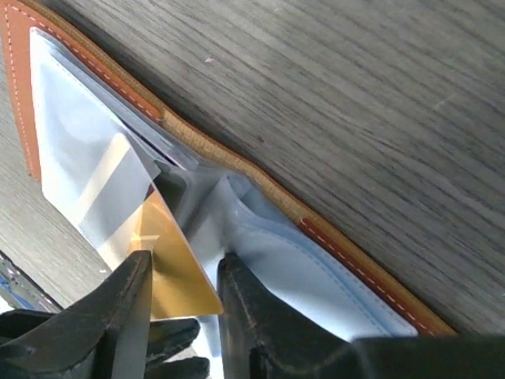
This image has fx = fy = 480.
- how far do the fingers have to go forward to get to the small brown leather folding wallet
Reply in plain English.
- 3.8 cm more.
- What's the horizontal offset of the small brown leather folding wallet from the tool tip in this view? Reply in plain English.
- Estimate: 4.1 cm left.
